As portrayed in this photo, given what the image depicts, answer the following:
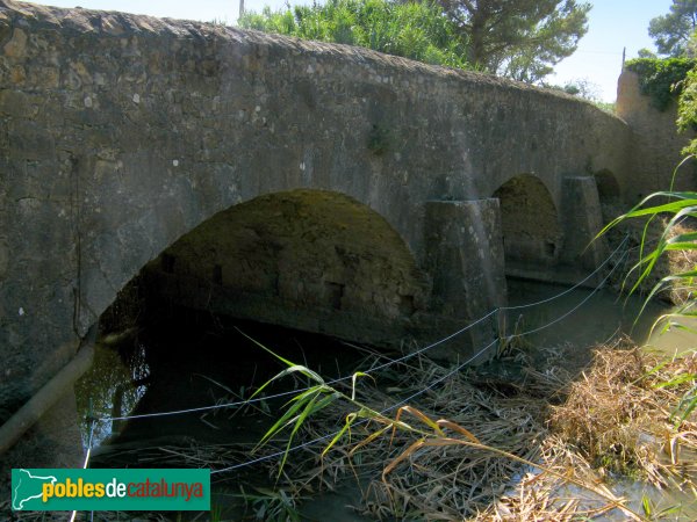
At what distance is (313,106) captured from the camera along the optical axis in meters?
5.25

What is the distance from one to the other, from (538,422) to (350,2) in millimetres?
8731

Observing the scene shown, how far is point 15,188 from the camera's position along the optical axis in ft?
10.8

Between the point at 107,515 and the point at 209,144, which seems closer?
the point at 107,515

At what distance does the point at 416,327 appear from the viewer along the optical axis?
7.11 m

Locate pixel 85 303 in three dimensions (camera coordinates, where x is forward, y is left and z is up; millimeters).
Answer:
(3643, 1375, -222)

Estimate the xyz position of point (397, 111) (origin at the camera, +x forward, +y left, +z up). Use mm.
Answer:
(6203, -439, 1328)

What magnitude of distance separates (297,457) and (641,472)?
2370mm

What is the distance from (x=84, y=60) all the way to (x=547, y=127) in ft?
23.8

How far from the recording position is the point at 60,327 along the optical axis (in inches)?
139

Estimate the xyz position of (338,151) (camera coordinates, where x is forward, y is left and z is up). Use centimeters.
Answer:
(555, 8, 87)

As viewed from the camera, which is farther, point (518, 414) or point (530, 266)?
point (530, 266)

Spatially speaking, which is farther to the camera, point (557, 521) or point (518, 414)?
point (518, 414)

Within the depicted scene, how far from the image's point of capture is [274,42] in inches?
191

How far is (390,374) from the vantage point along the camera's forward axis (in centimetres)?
650

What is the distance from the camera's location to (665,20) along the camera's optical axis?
4091 cm

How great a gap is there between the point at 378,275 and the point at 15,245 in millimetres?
4327

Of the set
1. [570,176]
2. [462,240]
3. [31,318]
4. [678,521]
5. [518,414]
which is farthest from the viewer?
[570,176]

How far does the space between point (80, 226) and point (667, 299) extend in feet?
28.2

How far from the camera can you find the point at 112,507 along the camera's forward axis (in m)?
3.34

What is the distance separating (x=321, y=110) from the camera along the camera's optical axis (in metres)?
5.34

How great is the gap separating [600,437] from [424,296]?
2.44 meters

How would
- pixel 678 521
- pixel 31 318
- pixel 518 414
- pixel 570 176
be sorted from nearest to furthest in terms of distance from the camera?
pixel 31 318 < pixel 678 521 < pixel 518 414 < pixel 570 176
